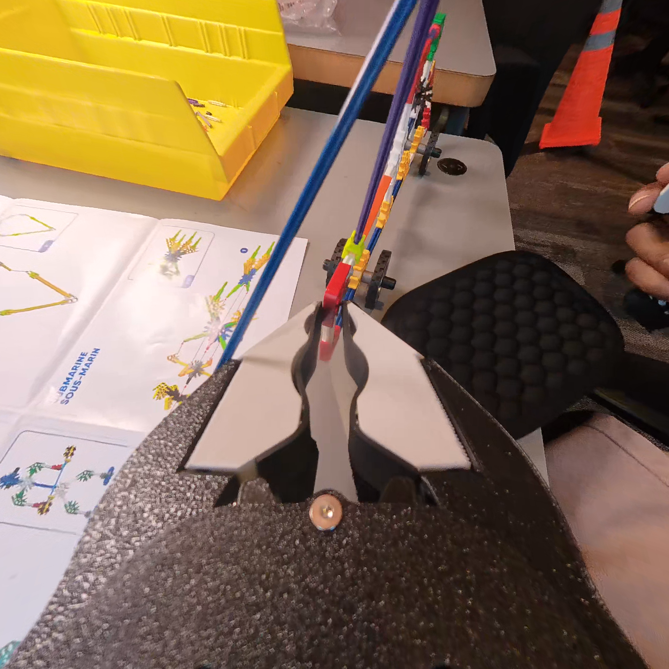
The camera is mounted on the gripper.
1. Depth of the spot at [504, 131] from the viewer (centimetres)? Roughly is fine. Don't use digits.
Seventy centimetres
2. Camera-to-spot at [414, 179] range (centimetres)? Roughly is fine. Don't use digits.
Thirty-two centimetres
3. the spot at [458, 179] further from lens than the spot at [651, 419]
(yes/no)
Yes
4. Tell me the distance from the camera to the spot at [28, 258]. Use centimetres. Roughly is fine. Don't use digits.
Twenty-four centimetres
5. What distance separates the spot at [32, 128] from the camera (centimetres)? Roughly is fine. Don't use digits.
Twenty-six centimetres
